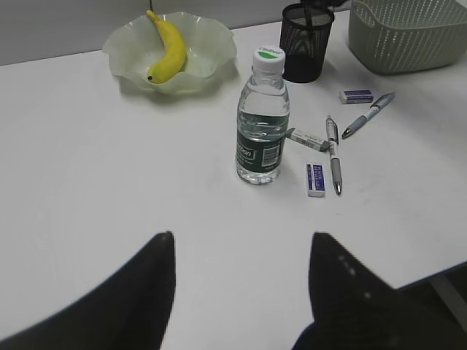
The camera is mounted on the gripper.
What's the minimum gripper opening that fits around the bottle?
A: 0.02 m
B: 0.04 m
C: 0.06 m
D: 0.09 m
C
What's the minimum gripper opening that fits around the white cap? A rough figure will do.
0.03 m
Please determine how far apart the bottle @ (x=263, y=111) and the white cap @ (x=268, y=57) are.
A: 0.04 m
B: 0.02 m
C: 0.05 m
D: 0.03 m
C
Find the distance between the white cap and the camera.
A: 0.34 m
B: 0.55 m
A
